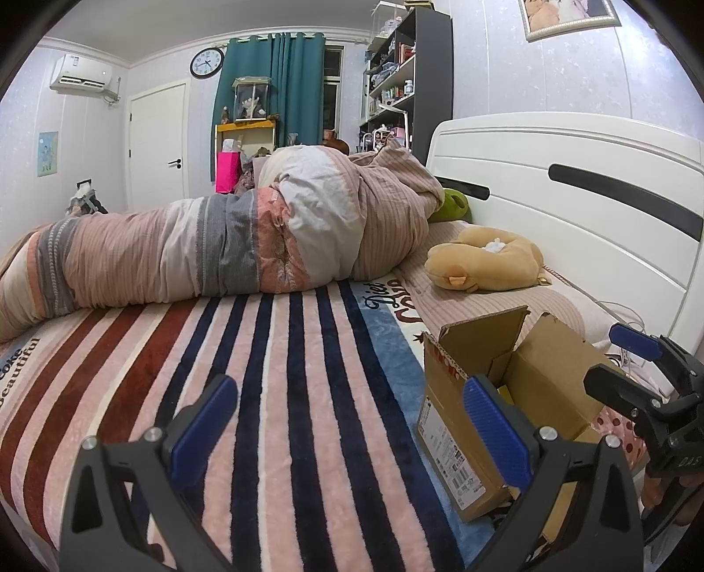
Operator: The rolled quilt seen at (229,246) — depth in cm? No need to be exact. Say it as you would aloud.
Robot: Fifty-six centimetres
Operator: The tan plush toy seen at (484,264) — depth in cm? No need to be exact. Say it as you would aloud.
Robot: Fifty-one centimetres
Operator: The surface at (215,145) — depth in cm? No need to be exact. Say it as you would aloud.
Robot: Two hundred seventeen centimetres
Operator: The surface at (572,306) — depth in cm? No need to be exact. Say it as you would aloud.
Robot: Forty-one centimetres
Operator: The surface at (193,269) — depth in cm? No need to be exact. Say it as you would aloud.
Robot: Fifty-four centimetres
